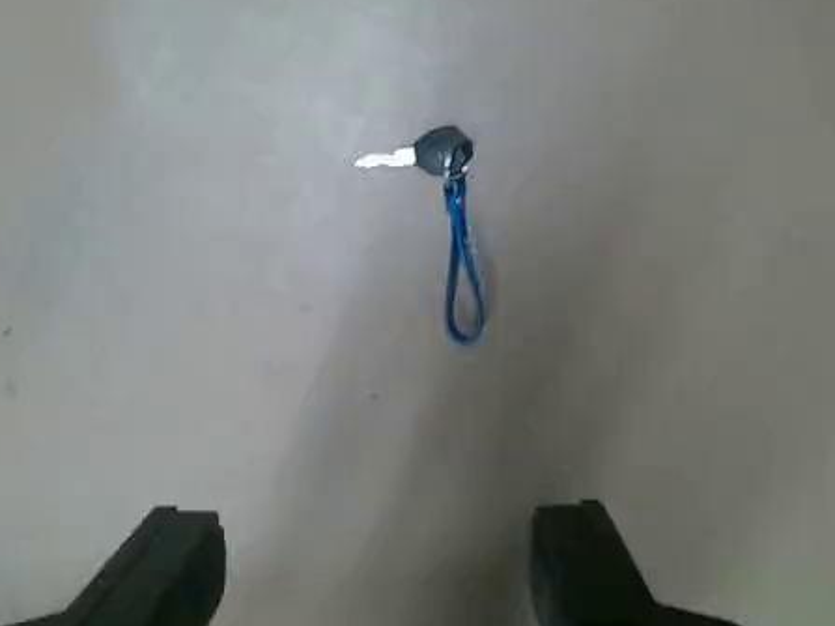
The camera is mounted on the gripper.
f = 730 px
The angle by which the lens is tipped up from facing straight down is 12°.
